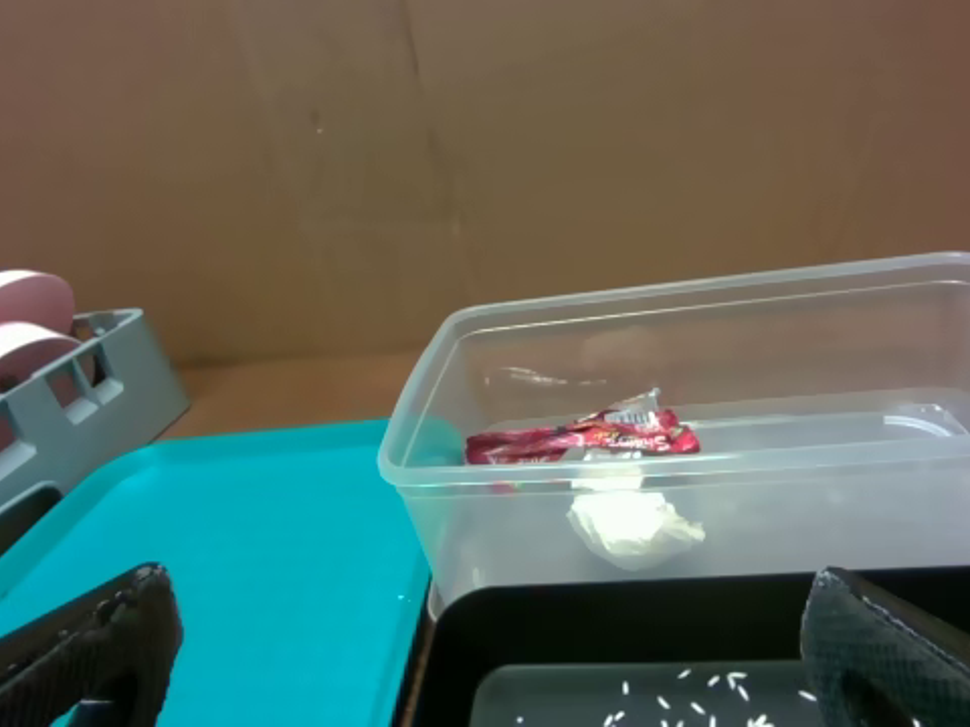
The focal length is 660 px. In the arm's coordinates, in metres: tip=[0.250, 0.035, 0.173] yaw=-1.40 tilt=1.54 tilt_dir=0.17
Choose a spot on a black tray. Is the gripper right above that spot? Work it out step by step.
Black tray: pixel (647, 629)
Going straight down, the gripper lands: below the image
Error right in the image ~ 0.040 m
Error up in the image ~ 0.134 m
Image right, in the arm's axes = (cos(yaw), sin(yaw)) = (cos(-1.40), sin(-1.40)) = (0.170, -0.985)
Image up, in the arm's axes = (-sin(yaw), cos(yaw)) = (0.985, 0.170)
Move = error right * image right + error up * image up = 0.040 * (0.170, -0.985) + 0.134 * (0.985, 0.170) = (0.139, -0.017) m
New position = tip + move = (0.250, 0.035) + (0.139, -0.017) = (0.389, 0.018) m
Distance to move = sqrt(0.139**2 + (-0.017)**2) = 0.140 m
Lined up (within 0.02 m)? 0.140 >= 0.02, so no
